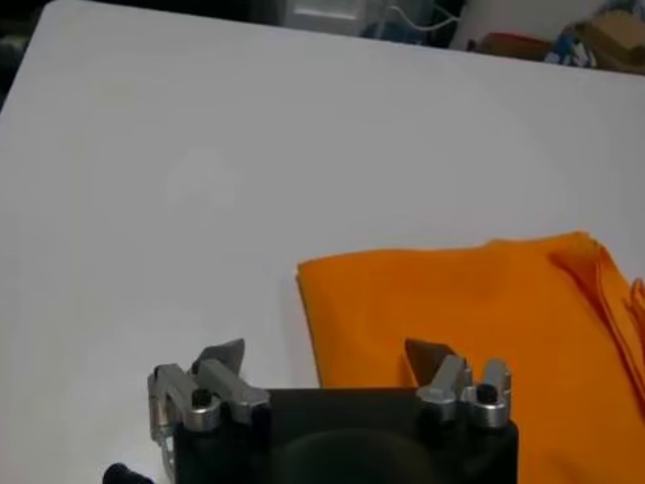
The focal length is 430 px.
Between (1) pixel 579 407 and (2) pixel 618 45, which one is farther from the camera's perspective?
(2) pixel 618 45

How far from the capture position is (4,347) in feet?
0.723

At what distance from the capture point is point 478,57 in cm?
65.1

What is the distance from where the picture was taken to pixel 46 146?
0.324m

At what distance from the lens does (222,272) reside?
0.285 metres

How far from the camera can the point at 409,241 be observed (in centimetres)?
34.8

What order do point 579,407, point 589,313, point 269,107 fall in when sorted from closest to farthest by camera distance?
1. point 579,407
2. point 589,313
3. point 269,107

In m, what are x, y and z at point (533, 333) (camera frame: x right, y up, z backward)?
(0.145, -0.063, -0.299)

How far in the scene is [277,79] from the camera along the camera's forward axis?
468 mm

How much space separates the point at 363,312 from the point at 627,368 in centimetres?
18.0

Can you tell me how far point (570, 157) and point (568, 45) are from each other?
6.452ft

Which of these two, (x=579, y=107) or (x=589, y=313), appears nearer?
(x=589, y=313)

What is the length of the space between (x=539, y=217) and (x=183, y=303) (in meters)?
0.330

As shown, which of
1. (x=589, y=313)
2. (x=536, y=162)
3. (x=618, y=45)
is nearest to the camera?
(x=589, y=313)

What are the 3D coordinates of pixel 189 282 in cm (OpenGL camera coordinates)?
(-8.6, -2.6, -27.5)

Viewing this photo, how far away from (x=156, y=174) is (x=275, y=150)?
4.18 inches

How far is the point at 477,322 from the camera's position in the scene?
29.3 cm

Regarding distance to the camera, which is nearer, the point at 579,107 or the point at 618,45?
the point at 579,107

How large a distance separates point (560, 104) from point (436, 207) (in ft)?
1.155

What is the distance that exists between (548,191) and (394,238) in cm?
20.5

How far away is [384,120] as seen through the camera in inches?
18.27

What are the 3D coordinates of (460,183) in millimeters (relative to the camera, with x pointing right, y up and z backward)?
(131, 56, -417)

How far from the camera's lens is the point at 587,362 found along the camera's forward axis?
28.8 centimetres
